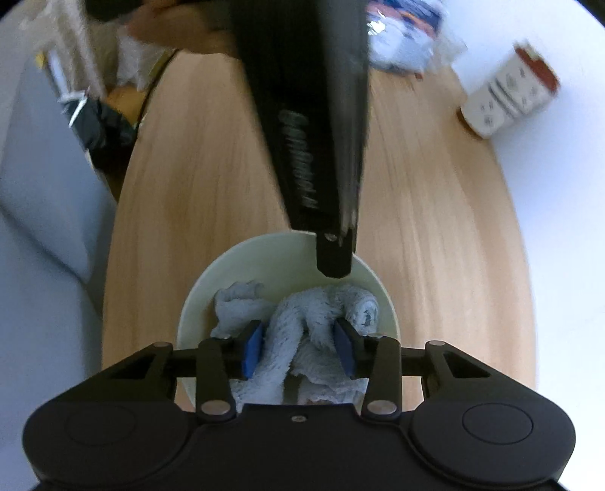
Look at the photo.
Estimate depth: the white patterned container. Reply in plain English.

From where the picture was taken, the white patterned container is about 26.3 centimetres away.

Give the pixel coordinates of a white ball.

The camera can't see the white ball from here.

Is the spot at column 377, row 81 out past 22 centimetres from the camera? Yes or no?

Yes.

Compute the norm of the vector from the spot at column 238, row 109 to the spot at column 534, row 208. Reply in plain English.

Going straight from the spot at column 238, row 109 to the spot at column 534, row 208 covers 42.1 centimetres.

